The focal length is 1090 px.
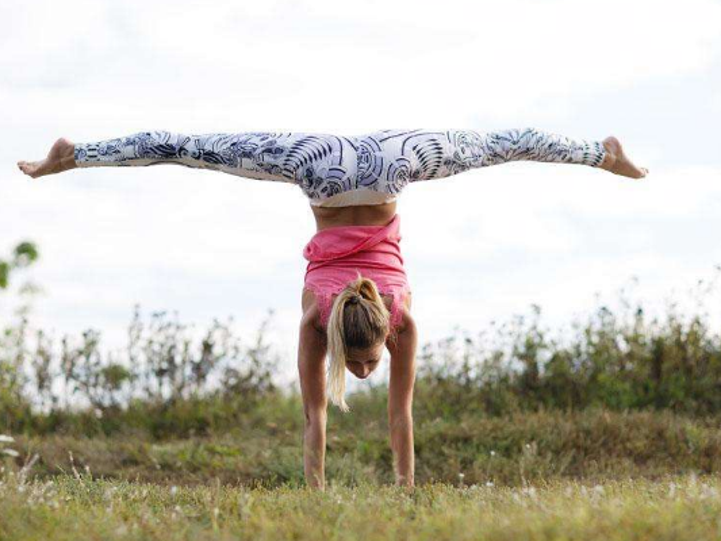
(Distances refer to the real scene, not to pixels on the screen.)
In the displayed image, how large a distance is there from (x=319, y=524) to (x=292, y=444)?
20.1ft

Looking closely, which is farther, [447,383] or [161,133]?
[447,383]

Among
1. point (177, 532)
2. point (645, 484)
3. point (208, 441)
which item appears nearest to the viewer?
point (177, 532)

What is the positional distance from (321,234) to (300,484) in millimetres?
2642

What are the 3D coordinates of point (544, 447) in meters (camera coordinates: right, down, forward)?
(1.66, 1.59, 9.82)

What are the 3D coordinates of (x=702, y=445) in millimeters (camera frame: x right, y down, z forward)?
(3068, 1570, 9752)

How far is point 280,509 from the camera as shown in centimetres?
488

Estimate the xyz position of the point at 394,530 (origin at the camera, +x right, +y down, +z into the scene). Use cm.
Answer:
(13, 98, 410)

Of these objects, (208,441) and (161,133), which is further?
(208,441)

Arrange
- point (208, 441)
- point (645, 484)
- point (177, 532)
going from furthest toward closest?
point (208, 441)
point (645, 484)
point (177, 532)

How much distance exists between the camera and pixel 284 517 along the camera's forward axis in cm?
454

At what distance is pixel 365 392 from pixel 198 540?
801 cm

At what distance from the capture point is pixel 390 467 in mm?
9633

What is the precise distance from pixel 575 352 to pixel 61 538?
7.87 meters

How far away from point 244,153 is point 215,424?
5219mm

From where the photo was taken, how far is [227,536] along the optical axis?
13.4 feet

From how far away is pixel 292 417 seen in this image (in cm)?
1143

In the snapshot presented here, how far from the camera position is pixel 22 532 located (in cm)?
446

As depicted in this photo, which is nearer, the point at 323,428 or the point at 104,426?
the point at 323,428

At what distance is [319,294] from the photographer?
6.73m

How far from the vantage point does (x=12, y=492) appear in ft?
16.6

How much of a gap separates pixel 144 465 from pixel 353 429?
2.14 meters

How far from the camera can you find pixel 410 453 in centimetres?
706
